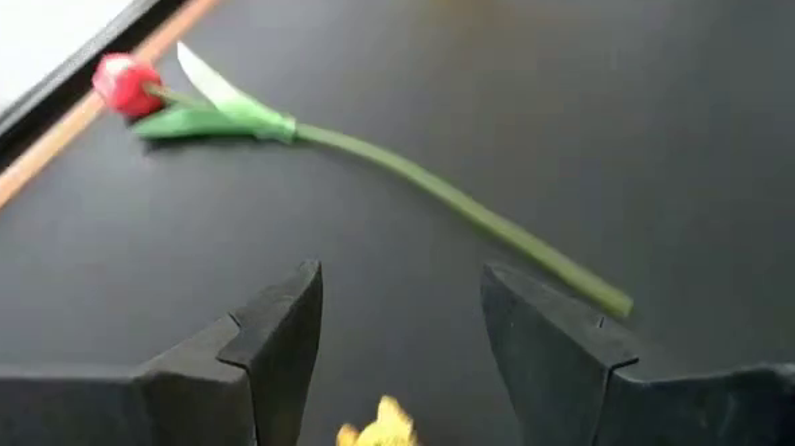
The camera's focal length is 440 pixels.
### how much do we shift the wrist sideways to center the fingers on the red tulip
0.155m to the left

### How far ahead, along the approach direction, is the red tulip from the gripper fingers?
~0.171m

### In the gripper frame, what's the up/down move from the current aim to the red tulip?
0.037m up

